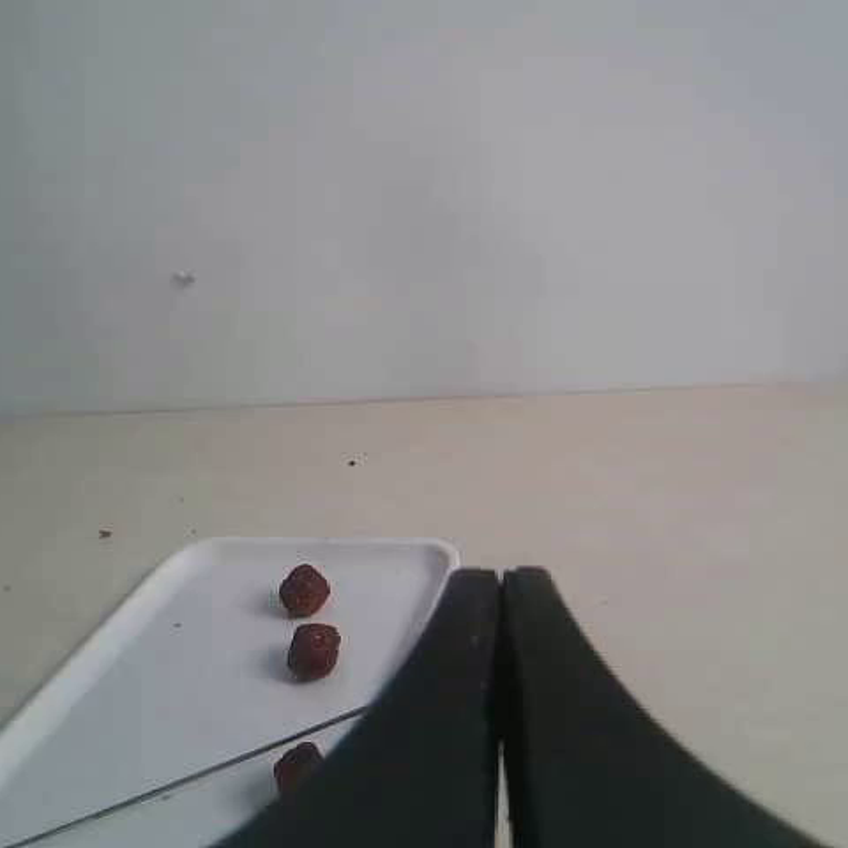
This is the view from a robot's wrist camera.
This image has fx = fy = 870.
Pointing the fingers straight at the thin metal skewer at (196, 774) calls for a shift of 0.125 m to the left and 0.213 m down.
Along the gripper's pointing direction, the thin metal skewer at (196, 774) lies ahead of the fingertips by 0.195 m.
